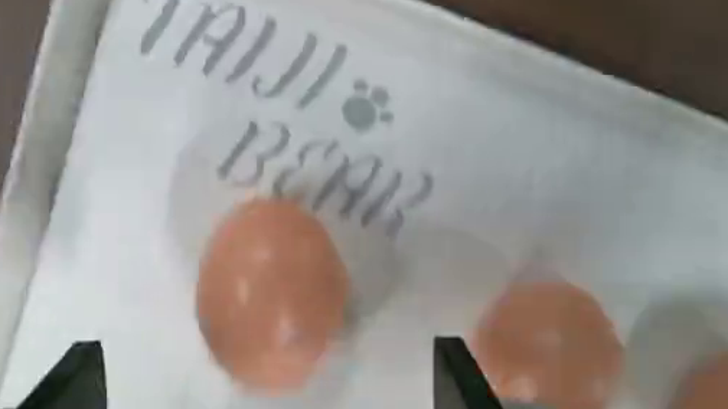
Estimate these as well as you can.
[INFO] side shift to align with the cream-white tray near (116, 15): Left by 4.9cm.
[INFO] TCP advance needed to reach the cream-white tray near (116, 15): 2.4cm.
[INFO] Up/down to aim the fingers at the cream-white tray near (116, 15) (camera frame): Up.
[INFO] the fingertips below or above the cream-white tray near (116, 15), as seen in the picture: Below.
